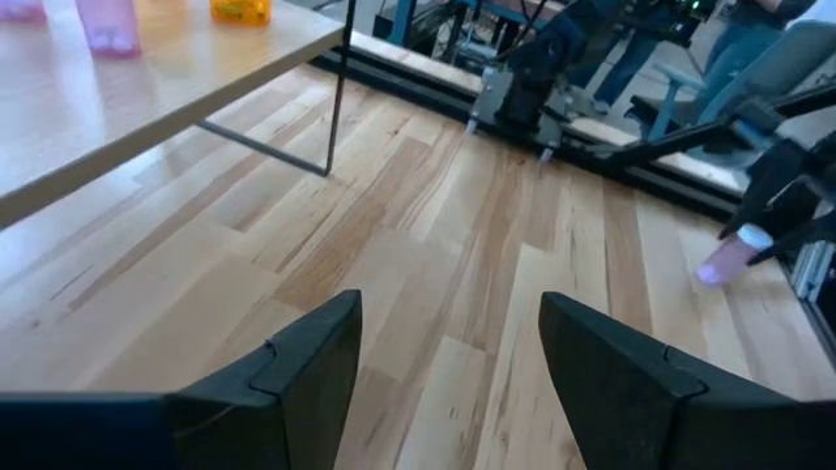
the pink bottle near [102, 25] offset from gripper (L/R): left 17.0 cm
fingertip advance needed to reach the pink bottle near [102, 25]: 13.6 cm
